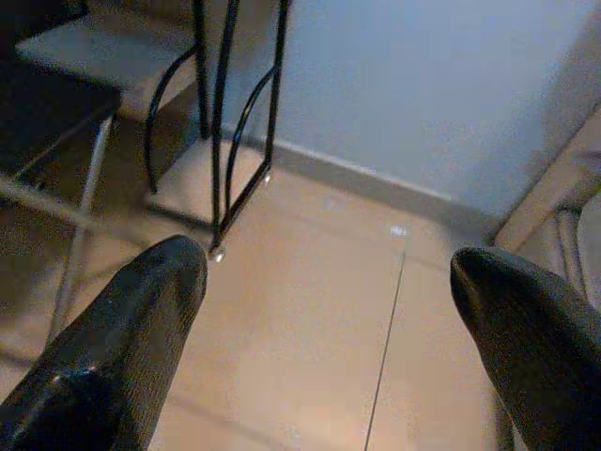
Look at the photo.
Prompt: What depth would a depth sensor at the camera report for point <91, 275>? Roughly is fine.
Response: about 0.85 meters

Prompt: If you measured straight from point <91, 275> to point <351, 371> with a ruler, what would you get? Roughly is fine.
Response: about 0.61 meters

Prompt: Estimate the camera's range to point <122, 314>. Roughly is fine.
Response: about 0.06 meters

